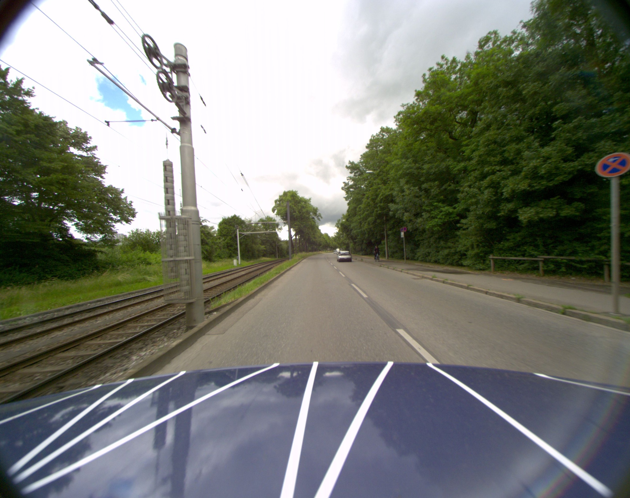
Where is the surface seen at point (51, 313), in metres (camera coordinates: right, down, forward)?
(-11.15, 2.61, 9.31)

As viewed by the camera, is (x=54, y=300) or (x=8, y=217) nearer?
(x=54, y=300)

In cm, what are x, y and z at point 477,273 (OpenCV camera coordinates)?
(834, 113, 1146)

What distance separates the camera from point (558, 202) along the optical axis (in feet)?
26.6

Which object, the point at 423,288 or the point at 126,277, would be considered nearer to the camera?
the point at 423,288

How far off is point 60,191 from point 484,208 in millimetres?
22841

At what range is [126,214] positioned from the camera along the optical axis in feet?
66.7

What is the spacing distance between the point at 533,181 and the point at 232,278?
2048 cm

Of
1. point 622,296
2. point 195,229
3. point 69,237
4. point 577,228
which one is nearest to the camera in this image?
point 195,229

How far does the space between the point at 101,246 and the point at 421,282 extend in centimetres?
2320

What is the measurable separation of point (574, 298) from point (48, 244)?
2840cm

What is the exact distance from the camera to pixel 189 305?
522 cm

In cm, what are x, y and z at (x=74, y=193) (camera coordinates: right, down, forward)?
(-1552, -374, 1421)

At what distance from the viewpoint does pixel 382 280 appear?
1244 cm

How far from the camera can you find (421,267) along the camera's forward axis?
17.3 metres

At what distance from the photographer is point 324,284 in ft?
39.0

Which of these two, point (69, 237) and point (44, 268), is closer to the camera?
point (44, 268)

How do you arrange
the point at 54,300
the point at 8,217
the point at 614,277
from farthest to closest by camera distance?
the point at 8,217, the point at 54,300, the point at 614,277

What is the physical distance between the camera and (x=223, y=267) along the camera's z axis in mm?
33936

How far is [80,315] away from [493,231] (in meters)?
18.2

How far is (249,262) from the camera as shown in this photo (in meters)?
48.0

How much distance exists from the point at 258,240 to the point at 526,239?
56.2 metres

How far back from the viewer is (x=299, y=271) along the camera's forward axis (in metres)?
18.1
